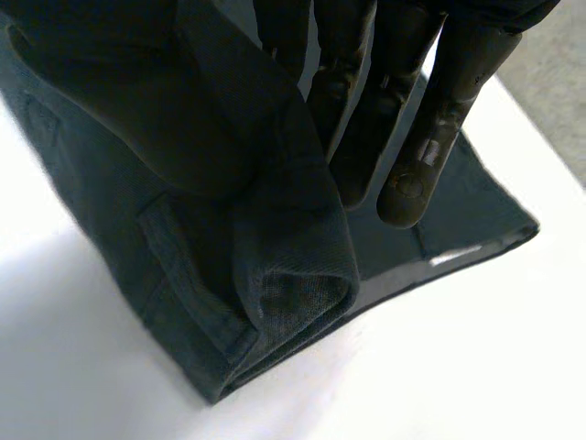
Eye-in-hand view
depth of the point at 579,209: 513 millimetres
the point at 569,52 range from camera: 529 millimetres
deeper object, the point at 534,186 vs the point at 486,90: the point at 486,90
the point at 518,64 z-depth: 577 millimetres
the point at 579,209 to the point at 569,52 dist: 233 millimetres
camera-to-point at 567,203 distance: 502 millimetres
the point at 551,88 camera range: 556 millimetres
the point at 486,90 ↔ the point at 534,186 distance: 173 millimetres
